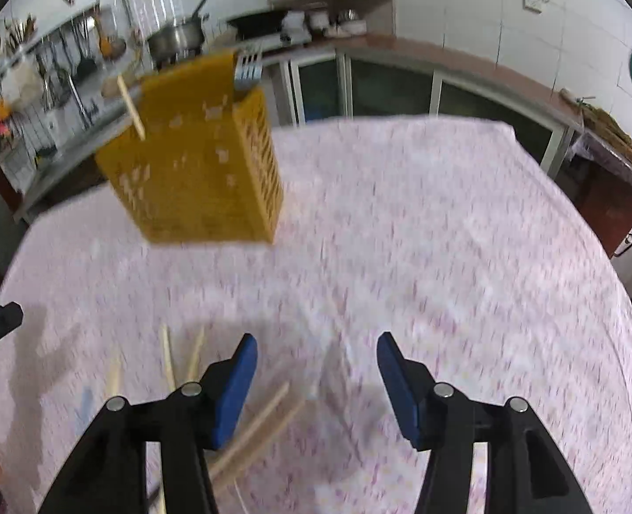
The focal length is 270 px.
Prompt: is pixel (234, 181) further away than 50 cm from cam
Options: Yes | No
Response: No

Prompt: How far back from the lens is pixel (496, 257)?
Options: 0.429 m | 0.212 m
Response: 0.212 m

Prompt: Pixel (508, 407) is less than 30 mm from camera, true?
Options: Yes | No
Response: No

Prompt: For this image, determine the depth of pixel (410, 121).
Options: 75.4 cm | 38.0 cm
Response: 38.0 cm

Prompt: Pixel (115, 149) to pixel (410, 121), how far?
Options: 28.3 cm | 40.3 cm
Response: 40.3 cm

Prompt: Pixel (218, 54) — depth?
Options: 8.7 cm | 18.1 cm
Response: 18.1 cm

